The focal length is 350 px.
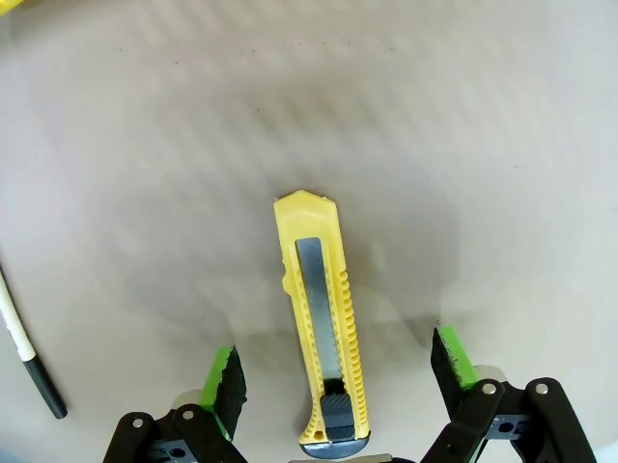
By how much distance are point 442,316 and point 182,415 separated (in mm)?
111

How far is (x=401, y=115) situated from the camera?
118 mm

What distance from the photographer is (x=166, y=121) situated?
12.2cm

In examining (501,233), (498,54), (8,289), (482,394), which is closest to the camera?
(482,394)

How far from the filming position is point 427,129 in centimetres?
11.9

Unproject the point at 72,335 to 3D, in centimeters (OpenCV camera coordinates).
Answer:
(-13.0, 5.5, 15.7)

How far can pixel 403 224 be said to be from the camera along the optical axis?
13.1 centimetres

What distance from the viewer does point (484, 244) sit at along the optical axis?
0.13m

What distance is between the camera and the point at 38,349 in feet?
0.54

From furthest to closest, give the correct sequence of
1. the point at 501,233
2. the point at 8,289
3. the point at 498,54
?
the point at 8,289 → the point at 501,233 → the point at 498,54

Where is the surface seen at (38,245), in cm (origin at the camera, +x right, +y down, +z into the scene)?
(-13.8, 0.5, 14.2)

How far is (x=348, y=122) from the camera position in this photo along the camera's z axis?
4.74 inches

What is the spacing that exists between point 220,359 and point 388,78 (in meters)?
0.12

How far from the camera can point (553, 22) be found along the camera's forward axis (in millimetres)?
100

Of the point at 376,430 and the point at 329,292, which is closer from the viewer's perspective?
the point at 329,292

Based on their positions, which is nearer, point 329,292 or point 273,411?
point 329,292

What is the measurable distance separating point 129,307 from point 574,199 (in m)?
0.21

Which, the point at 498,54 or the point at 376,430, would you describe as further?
the point at 376,430

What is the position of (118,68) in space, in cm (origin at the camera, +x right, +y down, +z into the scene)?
(-7.7, -6.8, 11.6)

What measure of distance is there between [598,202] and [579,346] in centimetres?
8.4

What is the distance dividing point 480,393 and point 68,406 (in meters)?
0.24

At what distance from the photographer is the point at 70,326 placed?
0.15 metres
